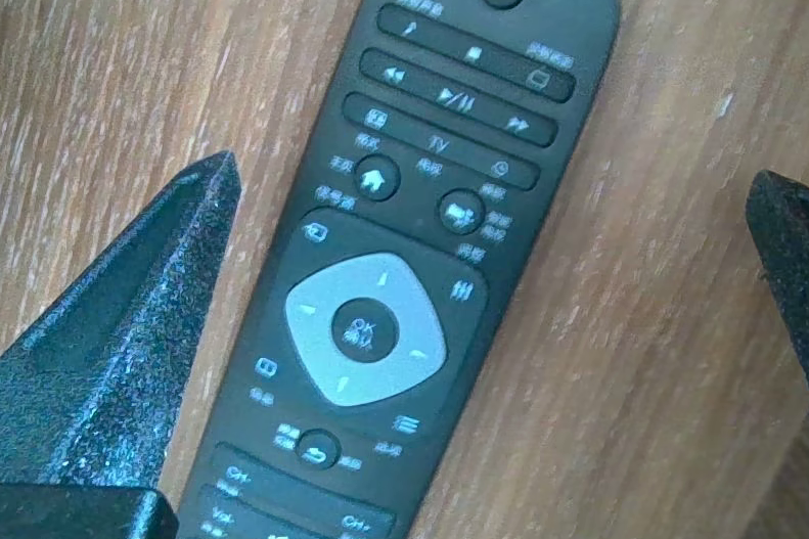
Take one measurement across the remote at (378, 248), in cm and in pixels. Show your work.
Actual size ≈ 4.9 cm
Opposite edges: (281, 211), (509, 299)
Apparent size = √((509 - 281)² + (299 - 211)²) = 244 px
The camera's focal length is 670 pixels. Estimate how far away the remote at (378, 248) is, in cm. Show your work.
Distance from the camera = focal length · actual size / apparent size = 670 · 4.9 / 244 = 13.5 cm
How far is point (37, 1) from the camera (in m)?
0.148
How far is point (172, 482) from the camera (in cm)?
16.3
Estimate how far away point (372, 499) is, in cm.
14.1
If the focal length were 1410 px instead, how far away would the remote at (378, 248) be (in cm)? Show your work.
Distance from the camera = focal length · actual size / apparent size = 1410 · 4.9 / 244 = 28.3 cm
